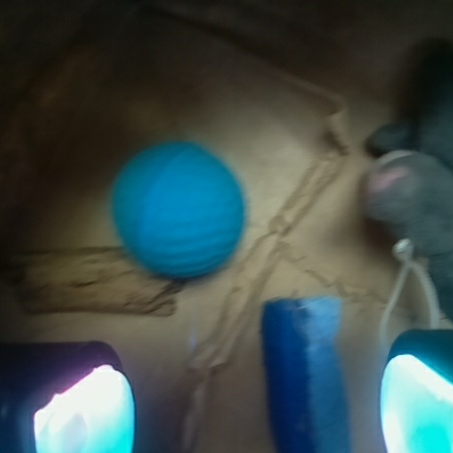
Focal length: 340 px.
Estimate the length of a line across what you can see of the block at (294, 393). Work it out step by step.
Physical size ≈ 3.0 cm
Endpoints: (267, 396), (345, 389)
Size in the image = √((345 − 267)² + (396 − 389)²) = 78 px
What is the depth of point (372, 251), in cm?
13.6
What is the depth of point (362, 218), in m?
0.137
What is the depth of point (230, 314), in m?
0.131
